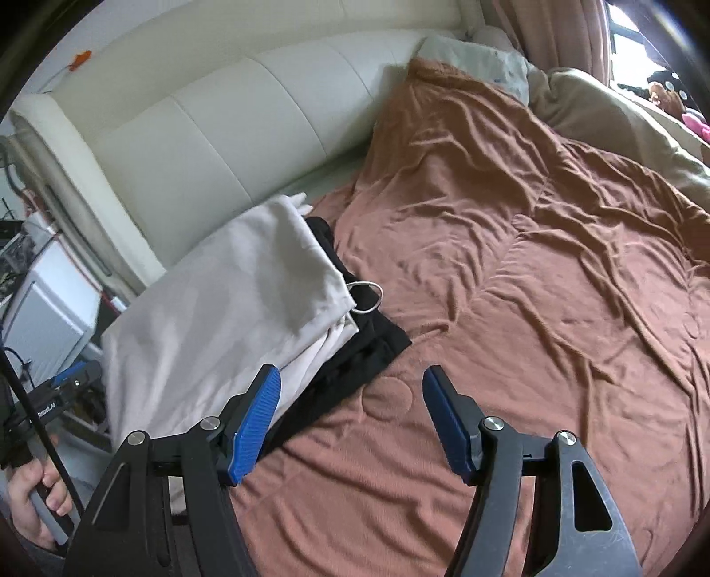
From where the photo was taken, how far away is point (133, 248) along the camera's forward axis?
52.4 cm

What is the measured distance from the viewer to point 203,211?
620 millimetres

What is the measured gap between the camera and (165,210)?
0.553m

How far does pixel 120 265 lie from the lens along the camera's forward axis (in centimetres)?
51.0

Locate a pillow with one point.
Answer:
[475,58]

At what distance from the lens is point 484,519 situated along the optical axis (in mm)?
41

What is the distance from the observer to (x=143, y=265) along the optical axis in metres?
0.554

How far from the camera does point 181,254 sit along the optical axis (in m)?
0.615

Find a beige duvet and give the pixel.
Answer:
[621, 120]
